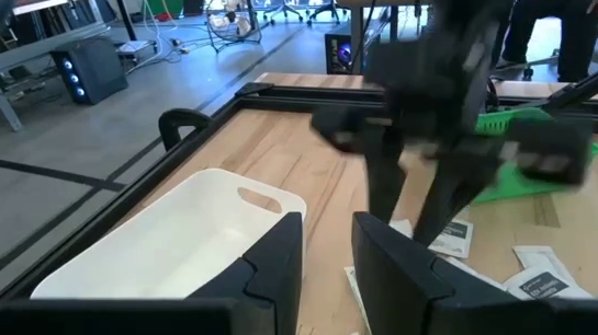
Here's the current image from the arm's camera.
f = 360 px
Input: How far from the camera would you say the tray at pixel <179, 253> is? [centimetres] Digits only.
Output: 37.8
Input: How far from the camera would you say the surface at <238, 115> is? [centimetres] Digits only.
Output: 68.8
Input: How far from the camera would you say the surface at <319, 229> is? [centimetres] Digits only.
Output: 40.9
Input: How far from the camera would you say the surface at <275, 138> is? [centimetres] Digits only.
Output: 59.8
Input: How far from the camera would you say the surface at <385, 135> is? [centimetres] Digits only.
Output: 28.0
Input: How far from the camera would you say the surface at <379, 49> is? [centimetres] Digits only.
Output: 22.8
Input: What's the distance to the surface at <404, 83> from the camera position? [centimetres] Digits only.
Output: 21.9
